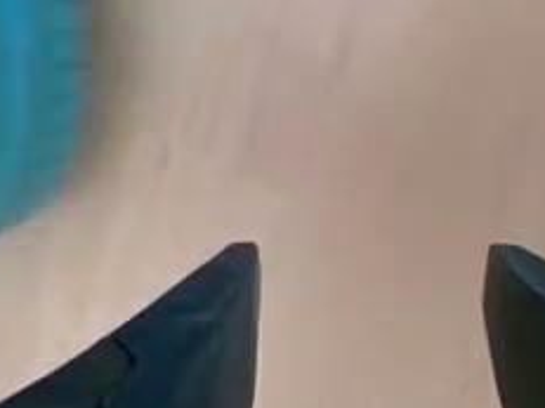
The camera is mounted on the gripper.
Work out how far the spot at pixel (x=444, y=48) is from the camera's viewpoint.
Around 13.9 cm.
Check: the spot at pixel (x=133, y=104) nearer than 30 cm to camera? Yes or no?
yes
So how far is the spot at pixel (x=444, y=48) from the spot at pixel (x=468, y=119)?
It comes to 1.4 cm.
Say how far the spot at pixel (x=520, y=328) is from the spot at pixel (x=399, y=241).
Just about 6.3 cm.
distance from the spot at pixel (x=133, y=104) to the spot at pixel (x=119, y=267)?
Around 3.4 cm.
